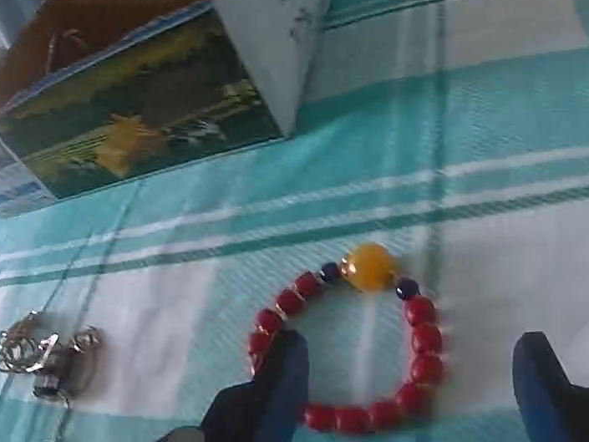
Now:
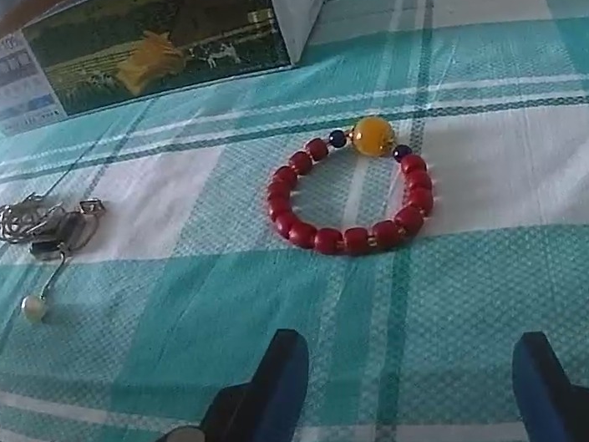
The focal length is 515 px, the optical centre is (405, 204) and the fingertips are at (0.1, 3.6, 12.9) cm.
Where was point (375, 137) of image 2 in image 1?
[373, 270]
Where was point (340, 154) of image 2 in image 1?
[339, 289]
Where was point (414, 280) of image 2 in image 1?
out of view
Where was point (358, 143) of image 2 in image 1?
[355, 279]
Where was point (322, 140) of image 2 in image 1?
[312, 274]
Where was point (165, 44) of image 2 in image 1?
[139, 127]
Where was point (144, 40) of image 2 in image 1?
[115, 124]
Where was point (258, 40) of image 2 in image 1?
[241, 113]
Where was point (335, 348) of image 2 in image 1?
out of view
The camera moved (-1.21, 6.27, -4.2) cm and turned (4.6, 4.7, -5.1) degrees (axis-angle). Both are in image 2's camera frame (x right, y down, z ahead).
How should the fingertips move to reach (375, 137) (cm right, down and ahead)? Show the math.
In image 1: (373, 270)
Lens distortion: small
Corrected for the turn = (373, 270) rotated by (-4.6, -4.7, 5.1) degrees = (322, 308)
Disparity in y = 308 - 137 = 171 px
Pixels from centre = 308 - 204 = 104 px
Depth = (focal length * move down - pixels from centre * move ahead) / disparity = (515 * 6.27 - 104 * (-4.2)) / 171 = (3229.05 - (-436.8)) / 171 = 3665.85 / 171 = 21.4 cm
Right of the camera = (x - centre x) * depth / focal length = (375 - 405) * 21.4 / 515 = -1.2 cm
Down from the camera = (y - centre y) * depth / focal length = (137 - 204) * 21.4 / 515 = -2.8 cm
From the fingertips = (right, down, depth) - fingertips = (-1.2, -2.8, 21.4) - (0.1, 3.6, 12.9) = (-1.3, -6.4, 8.5) cm
Between the fingers? no
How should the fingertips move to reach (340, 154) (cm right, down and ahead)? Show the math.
In image 1: (339, 289)
Lens distortion: small
Corrected for the turn = (339, 289) rotated by (-4.6, -4.7, 5.1) degrees = (285, 325)
Disparity in y = 325 - 154 = 171 px
Pixels from centre = 325 - 204 = 121 px
Depth = (focal length * move down - pixels from centre * move ahead) / disparity = (515 * 6.27 - 121 * (-4.2)) / 171 = (3229.05 - (-508.2)) / 171 = 3737.25 / 171 = 21.9 cm
Right of the camera = (x - centre x) * depth / focal length = (340 - 405) * 21.9 / 515 = -2.8 cm
Down from the camera = (y - centre y) * depth / focal length = (154 - 204) * 21.9 / 515 = -2.1 cm
From the fingertips = (right, down, depth) - fingertips = (-2.8, -2.1, 21.9) - (0.1, 3.6, 12.9) = (-2.9, -5.7, 9.0) cm
Between the fingers? no
